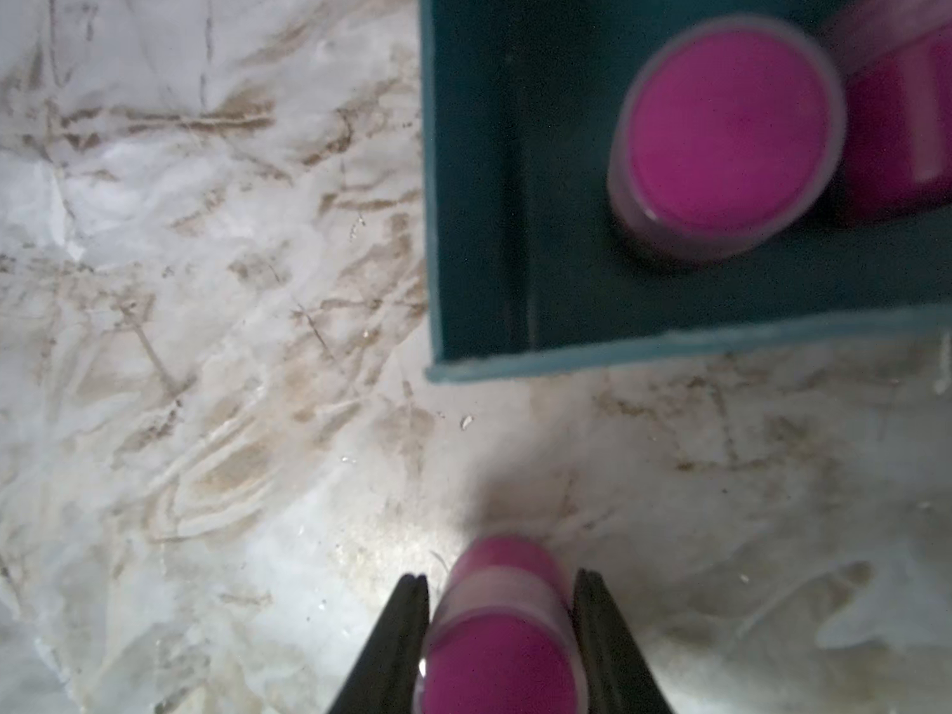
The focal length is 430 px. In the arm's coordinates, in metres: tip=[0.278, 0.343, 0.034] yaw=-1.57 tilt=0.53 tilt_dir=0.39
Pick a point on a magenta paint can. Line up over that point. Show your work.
Magenta paint can: at (727, 145)
Spot straight below the gripper: (504, 596)
Offset right in the image ≈ 0.040 m
Offset up in the image ≈ 0.080 m
Image right, in the arm's axes = (cos(yaw), sin(yaw)) = (cos(-1.57), sin(-1.57)) = (0.001, -1.000)
Image up, in the arm's axes = (-sin(yaw), cos(yaw)) = (1.000, 0.001)
Move = offset right * image right + offset up * image up = 0.040 * (0.001, -1.000) + 0.080 * (1.000, 0.001) = (0.080, -0.040) m
Target = tip + move = (0.278, 0.343) + (0.080, -0.040) = (0.358, 0.303) m
Length of the move = sqrt(0.080^2 + (-0.040)^2) = 0.089 m
Lined up before moving (within 0.02 m)? 0.089 >= 0.02, so no
